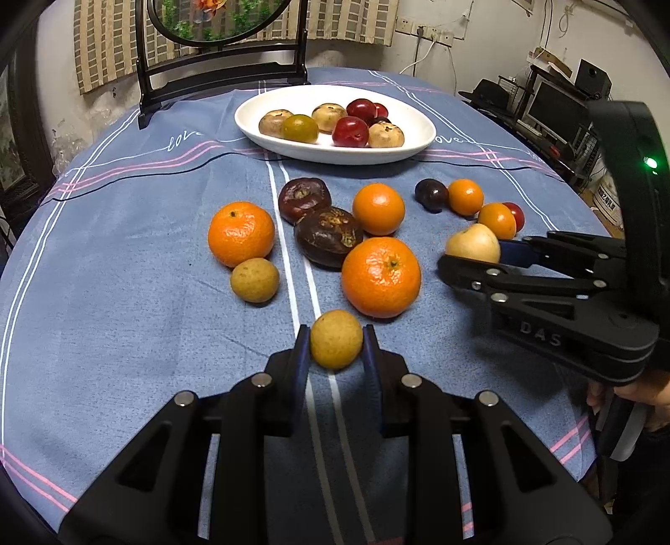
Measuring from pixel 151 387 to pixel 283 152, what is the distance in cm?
22.3

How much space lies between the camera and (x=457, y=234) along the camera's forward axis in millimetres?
160

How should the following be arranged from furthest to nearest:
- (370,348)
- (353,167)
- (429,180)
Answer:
1. (353,167)
2. (429,180)
3. (370,348)

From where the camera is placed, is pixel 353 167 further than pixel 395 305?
Yes

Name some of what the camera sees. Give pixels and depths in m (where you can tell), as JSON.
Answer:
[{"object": "big orange", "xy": [381, 277], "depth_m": 0.128}, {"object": "small tan longan-like fruit", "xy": [336, 338], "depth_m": 0.108}, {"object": "white plate", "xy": [268, 105], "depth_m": 0.316}, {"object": "blue striped tablecloth", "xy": [104, 259]}]

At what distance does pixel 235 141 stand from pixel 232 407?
30.8 centimetres

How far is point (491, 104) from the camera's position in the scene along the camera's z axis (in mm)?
930

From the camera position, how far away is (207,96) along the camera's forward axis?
1.353ft

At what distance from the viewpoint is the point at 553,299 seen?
3.06 inches

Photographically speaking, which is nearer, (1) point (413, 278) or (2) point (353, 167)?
(1) point (413, 278)

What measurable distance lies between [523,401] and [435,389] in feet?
0.364

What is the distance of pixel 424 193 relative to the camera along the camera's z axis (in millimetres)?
215

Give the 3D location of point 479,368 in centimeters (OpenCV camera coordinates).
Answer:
(8.9, 6.3, 13.1)

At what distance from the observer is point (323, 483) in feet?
0.292

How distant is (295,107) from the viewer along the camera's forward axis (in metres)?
0.337

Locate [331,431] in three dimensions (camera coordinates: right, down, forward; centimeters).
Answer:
(-0.2, 8.1, 10.8)

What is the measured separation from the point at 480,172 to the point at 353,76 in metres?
0.454

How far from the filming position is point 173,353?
0.122 m
